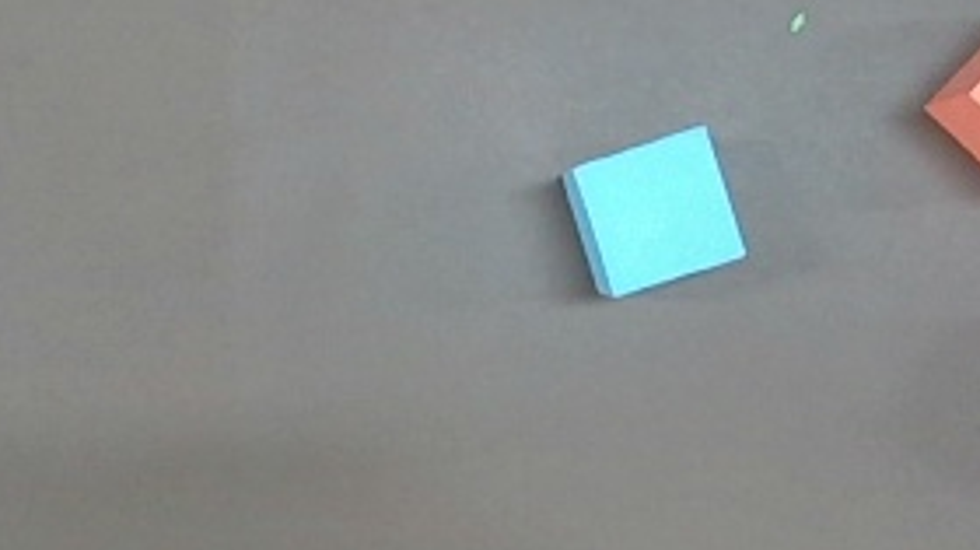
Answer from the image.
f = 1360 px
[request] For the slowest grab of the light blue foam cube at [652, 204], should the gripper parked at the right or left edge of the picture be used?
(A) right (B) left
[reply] B
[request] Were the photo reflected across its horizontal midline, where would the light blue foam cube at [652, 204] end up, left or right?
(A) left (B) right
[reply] B
